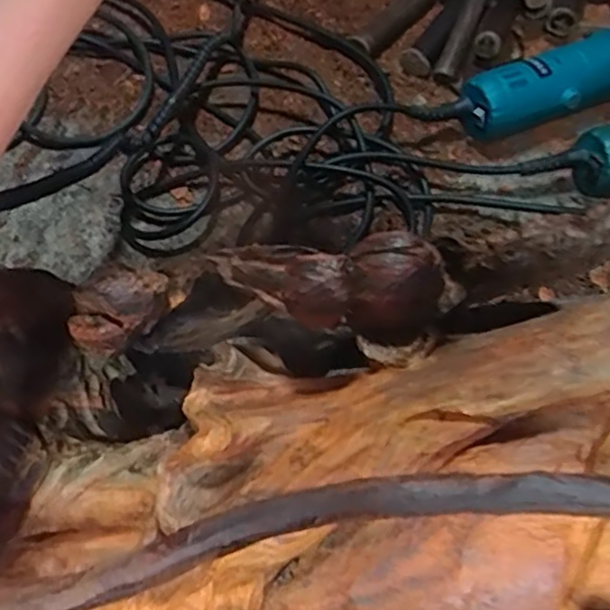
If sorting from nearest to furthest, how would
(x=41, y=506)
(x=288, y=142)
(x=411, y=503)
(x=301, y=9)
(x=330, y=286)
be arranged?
(x=411, y=503) → (x=330, y=286) → (x=41, y=506) → (x=288, y=142) → (x=301, y=9)

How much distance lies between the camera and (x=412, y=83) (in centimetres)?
56.9

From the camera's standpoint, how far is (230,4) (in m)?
0.62

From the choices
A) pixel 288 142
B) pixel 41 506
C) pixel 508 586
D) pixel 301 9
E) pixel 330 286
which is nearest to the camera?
pixel 508 586

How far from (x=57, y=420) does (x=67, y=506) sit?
0.04 meters

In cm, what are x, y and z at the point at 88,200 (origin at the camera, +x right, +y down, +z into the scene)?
(-17.0, -8.2, 50.7)

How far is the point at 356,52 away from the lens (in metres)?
0.56

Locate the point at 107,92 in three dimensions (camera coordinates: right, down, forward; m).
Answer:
(-0.173, -0.187, 0.564)

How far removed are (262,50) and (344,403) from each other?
492 millimetres

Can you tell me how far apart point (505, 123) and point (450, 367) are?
0.37 meters

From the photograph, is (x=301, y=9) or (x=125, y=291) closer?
(x=125, y=291)

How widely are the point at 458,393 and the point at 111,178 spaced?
0.42m

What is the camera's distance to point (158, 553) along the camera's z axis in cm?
14.2

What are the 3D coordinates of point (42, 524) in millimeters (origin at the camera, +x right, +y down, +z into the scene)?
(-82, 69, 205)

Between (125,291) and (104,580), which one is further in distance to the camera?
(125,291)

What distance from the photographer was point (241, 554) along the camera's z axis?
0.541 ft

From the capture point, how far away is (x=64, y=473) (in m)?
0.21

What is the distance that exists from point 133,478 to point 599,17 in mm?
619

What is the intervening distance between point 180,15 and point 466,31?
27.3cm

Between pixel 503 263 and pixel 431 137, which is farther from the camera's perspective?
pixel 431 137

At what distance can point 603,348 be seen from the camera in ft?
0.53

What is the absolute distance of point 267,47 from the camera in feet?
1.97

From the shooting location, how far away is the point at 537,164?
0.48m
